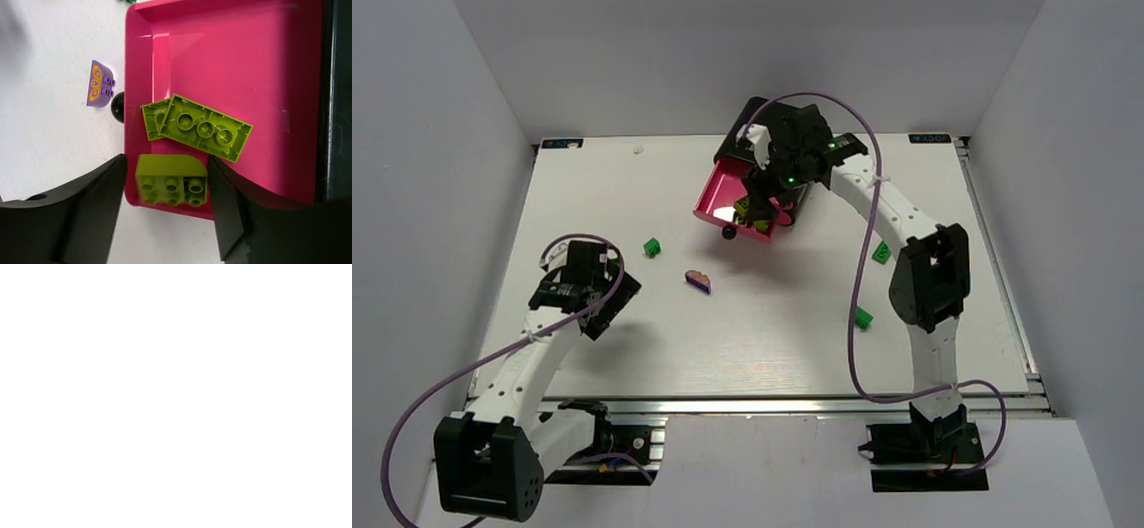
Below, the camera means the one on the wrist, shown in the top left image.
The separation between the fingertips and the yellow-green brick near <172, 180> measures 21 millimetres.
